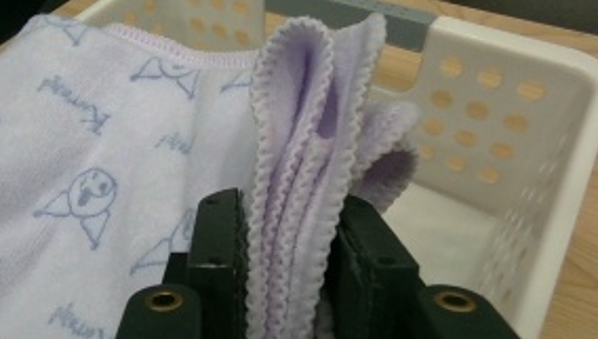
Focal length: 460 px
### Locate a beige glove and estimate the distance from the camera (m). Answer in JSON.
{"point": null, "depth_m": null}

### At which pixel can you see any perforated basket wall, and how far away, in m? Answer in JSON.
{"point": [521, 106], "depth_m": 0.19}

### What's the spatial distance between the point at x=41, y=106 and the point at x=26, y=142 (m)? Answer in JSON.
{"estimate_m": 0.02}

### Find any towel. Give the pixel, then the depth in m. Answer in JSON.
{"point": [9, 188], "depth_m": 0.13}

